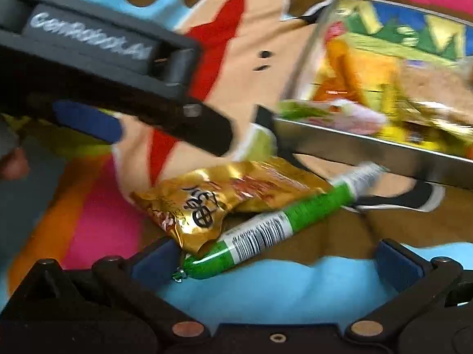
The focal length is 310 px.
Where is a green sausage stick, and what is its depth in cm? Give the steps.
Location: (266, 229)
Edge pixels: (272, 212), (286, 238)
Size in the image = √((286 - 272)² + (238 - 212)²) = 30 px
True size ≈ 1.6 cm
Distance = focal length × true size / size in the image = 310 × 1.6 / 30 = 16.5 cm
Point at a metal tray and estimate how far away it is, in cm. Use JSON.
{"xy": [334, 145], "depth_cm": 21.3}
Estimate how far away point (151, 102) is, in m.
0.094
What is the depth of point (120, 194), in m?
0.163
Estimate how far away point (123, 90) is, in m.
0.086
